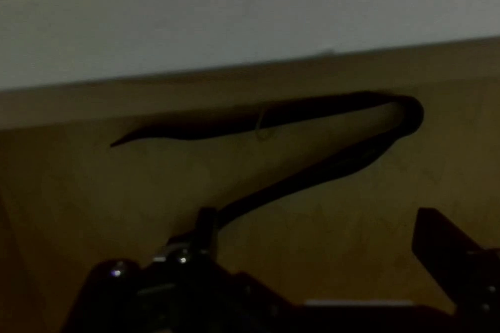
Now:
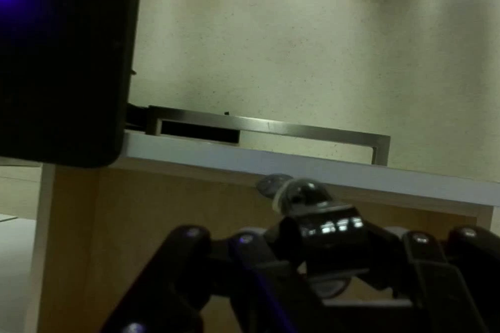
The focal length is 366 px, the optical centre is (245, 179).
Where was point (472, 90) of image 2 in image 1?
out of view
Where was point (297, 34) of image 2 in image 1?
out of view
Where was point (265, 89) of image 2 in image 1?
out of view
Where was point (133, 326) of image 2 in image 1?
on the gripper
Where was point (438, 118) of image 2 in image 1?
out of view
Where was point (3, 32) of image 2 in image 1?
out of view
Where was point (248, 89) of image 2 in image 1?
out of view
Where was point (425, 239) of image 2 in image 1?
on the gripper
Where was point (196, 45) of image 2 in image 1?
out of view
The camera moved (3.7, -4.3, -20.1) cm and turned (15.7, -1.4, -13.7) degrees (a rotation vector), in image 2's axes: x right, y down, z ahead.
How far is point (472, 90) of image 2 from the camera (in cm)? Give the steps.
Match in image 1: out of view, so can't triangulate
Depth ≈ 110.3 cm
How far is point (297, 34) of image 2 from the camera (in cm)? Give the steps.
Match in image 1: out of view, so can't triangulate
Depth ≈ 112.5 cm
